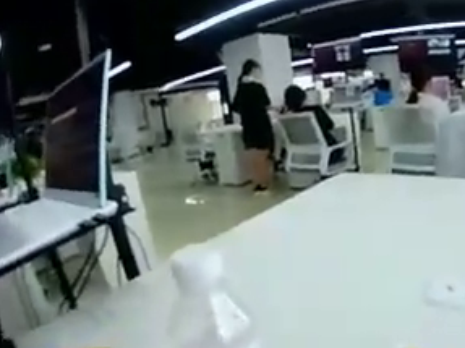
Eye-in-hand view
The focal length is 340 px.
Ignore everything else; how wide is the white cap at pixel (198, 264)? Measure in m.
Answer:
In reality, the white cap at pixel (198, 264) is 0.031 m wide.
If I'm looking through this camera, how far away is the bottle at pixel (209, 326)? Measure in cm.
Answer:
Measured from the camera, the bottle at pixel (209, 326) is 20.3 cm away.
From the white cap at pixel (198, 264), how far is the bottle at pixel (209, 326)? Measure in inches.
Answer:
The real-world distance between the white cap at pixel (198, 264) and the bottle at pixel (209, 326) is approximately 1.6 in.
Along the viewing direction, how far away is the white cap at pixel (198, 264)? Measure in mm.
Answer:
Seen from the camera, the white cap at pixel (198, 264) lies at a depth of 200 mm.
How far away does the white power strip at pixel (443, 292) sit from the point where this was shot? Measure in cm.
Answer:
From the lens, the white power strip at pixel (443, 292) is about 38.7 cm away.
